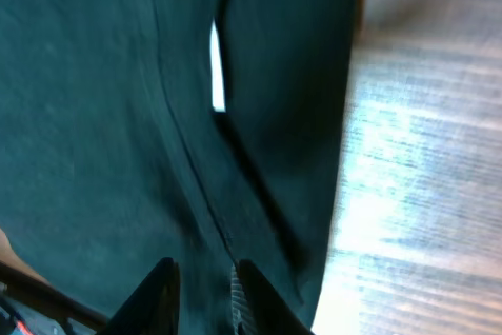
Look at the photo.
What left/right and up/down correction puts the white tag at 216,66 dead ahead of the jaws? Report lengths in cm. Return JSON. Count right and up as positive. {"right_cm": 0.4, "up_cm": 4.7}
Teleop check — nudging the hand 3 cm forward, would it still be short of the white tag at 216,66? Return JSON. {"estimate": true}
